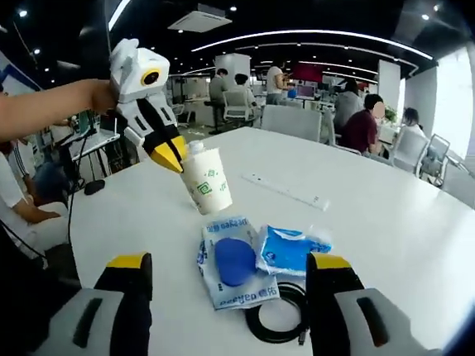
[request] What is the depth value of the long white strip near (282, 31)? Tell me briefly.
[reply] It's about 310.7 cm away.
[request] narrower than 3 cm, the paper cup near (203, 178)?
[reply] no
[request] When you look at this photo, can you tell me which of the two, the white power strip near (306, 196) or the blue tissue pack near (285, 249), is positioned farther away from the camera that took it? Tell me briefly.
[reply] That's the white power strip.
